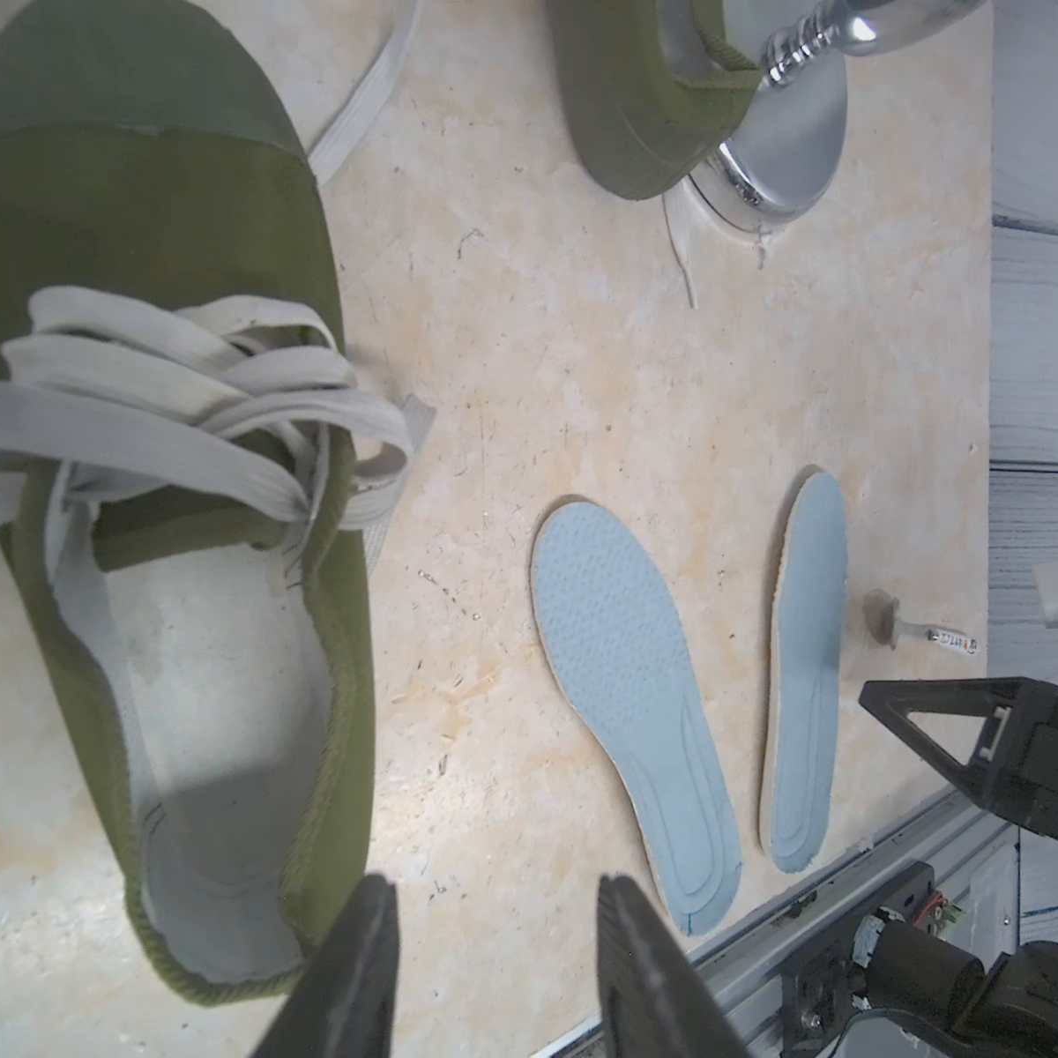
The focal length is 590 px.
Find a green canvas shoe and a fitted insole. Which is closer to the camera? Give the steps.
Green canvas shoe: pixel (657, 85), depth ≈ 23.9 cm
Fitted insole: pixel (610, 629), depth ≈ 29.7 cm
Comparison: 23.9 < 29.7
Closer: green canvas shoe
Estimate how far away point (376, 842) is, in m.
0.236
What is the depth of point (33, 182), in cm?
13.9
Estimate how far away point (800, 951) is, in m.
0.392
